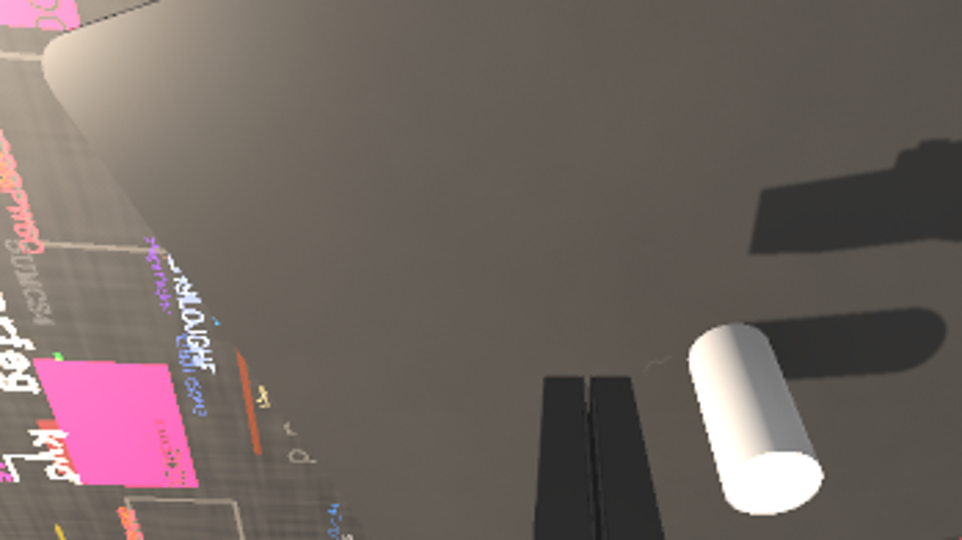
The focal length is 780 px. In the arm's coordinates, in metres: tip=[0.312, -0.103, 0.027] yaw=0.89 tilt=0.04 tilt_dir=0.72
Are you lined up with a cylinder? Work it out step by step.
Cylinder: at (753, 422)
Going straight down, the gripper lands at: (566, 251)
Gap right in the picture ≈ 0.045 m
Gap up in the picture ≈ -0.028 m
Picture right, in the arm's axes = (cos(yaw), sin(yaw)) = (cos(0.89), sin(0.89)) = (0.629, 0.777)
Picture up, in the arm's axes = (-sin(yaw), cos(yaw)) = (-0.777, 0.629)
Move = gap right * picture right + gap up * picture up = 0.045 * (0.629, 0.777) + (-0.028) * (-0.777, 0.629) = (0.050, 0.017) m
New position = tip + move = (0.312, -0.103) + (0.050, 0.017) = (0.362, -0.086) m
Distance to move = sqrt(0.050^2 + 0.017^2) = 0.053 m
Lined up (within 0.02 m)? 0.053 >= 0.02, so no
